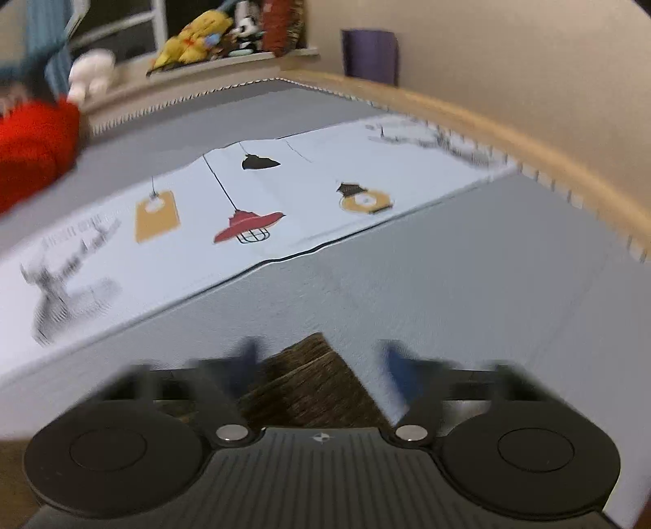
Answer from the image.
How far does the camera sit from pixel x=335, y=464? Measure in cm. No need to be exact.
5
Tell which is farther away: pixel x=553, y=325 or pixel x=234, y=220.
pixel x=234, y=220
What's the straight distance from pixel x=553, y=325 over to pixel x=234, y=220? Measure in cm. No need to be exact.
32
quick q: pixel x=419, y=108 farther from cam than pixel x=353, y=263? Yes or no?
yes
Kindly provide the distance between pixel x=256, y=37 and pixel x=353, y=263. Measure in cm. No need to be exact.
137
depth of pixel x=73, y=264
Measure in cm. No need to be exact.
28
How far is pixel x=256, y=37 from where the picture was taken? Measure in cm. No need to be exact.
105
